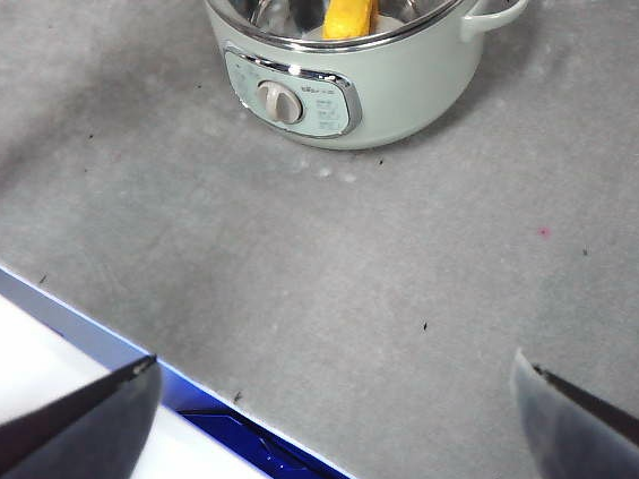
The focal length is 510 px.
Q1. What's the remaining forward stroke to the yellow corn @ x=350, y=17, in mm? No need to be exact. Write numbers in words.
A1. three hundred sixty-eight millimetres

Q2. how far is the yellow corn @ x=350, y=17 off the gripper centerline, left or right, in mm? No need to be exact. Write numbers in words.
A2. three millimetres right

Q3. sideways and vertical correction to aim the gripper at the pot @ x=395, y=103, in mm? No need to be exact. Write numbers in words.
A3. forty millimetres right, forty-eight millimetres up

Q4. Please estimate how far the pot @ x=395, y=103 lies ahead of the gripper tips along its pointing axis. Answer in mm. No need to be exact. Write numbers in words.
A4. three hundred twenty-one millimetres

